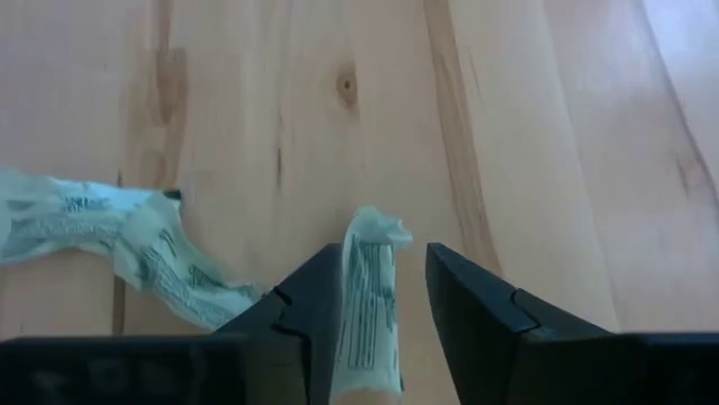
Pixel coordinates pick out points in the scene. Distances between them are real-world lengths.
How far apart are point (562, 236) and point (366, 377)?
90mm

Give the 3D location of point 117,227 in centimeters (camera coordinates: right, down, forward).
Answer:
(-7.3, 0.8, 11.1)

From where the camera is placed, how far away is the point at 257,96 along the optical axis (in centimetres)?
13.9

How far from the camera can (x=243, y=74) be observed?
141 millimetres

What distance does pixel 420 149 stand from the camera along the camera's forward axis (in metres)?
0.141

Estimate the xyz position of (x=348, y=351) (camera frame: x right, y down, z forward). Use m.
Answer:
(-0.002, 0.045, 0.110)

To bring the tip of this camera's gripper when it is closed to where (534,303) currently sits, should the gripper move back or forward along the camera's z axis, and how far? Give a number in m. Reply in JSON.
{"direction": "back", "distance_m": 0.038}

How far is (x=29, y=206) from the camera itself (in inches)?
4.24

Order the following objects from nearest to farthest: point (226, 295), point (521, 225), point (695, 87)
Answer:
point (226, 295), point (521, 225), point (695, 87)

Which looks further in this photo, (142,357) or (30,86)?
(30,86)

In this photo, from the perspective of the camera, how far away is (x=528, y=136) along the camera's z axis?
147mm

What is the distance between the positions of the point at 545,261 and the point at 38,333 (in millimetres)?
172

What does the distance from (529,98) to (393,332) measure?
0.110 m

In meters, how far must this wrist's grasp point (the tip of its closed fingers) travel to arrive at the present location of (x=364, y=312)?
0.018

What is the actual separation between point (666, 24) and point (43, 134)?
26.4 cm

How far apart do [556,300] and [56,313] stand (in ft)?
0.556

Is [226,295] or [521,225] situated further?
[521,225]

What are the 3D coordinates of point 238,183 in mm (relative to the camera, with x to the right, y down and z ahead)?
(-42, -6, 131)

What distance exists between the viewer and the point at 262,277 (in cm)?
12.4

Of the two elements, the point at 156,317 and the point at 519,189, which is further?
the point at 519,189

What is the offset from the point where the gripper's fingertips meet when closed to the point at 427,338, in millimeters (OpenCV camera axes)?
(14, 29, 16)

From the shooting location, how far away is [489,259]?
13.4 cm

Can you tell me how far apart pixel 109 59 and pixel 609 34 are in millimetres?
210

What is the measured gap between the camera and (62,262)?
0.119 metres

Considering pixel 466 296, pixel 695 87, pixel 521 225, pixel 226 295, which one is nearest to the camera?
pixel 466 296

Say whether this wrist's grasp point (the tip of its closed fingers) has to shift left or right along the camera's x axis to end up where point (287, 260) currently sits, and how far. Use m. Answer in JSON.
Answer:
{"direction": "left", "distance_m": 0.035}

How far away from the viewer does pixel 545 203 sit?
141mm
